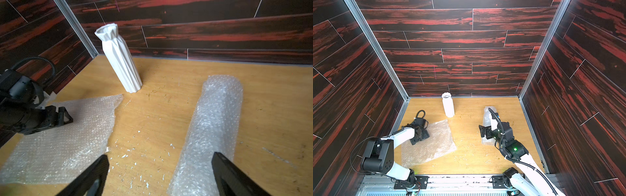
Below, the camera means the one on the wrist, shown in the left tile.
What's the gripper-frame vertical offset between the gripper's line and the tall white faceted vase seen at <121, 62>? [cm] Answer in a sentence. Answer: In the wrist camera image, the vertical offset of the tall white faceted vase seen at <121, 62> from the gripper's pointing line is 1.8 centimetres up.
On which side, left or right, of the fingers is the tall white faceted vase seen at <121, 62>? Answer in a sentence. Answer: Horizontally, the tall white faceted vase seen at <121, 62> is offset from the gripper to the left.
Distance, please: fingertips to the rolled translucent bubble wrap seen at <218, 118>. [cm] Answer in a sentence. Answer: Right now, the rolled translucent bubble wrap seen at <218, 118> is 20.1 centimetres from the gripper tips.
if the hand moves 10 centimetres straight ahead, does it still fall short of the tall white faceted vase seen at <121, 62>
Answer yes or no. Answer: yes
